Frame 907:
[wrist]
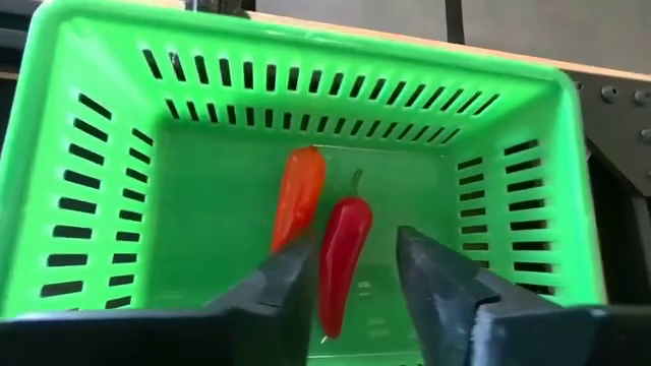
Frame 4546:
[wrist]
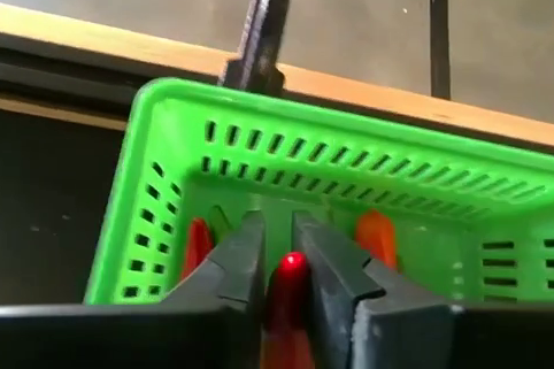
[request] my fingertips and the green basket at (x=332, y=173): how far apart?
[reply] 1.5in.
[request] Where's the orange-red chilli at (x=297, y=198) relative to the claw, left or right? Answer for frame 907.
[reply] Left.
